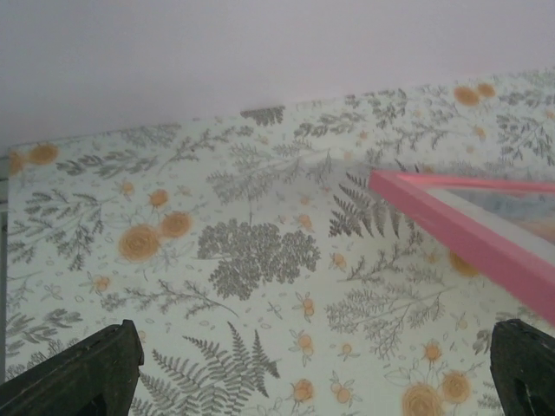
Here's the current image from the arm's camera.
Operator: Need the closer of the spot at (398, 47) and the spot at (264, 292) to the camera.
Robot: the spot at (264, 292)
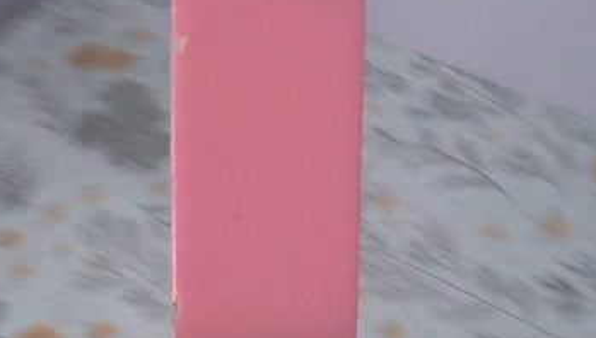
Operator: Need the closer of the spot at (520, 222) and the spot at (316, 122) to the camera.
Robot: the spot at (316, 122)
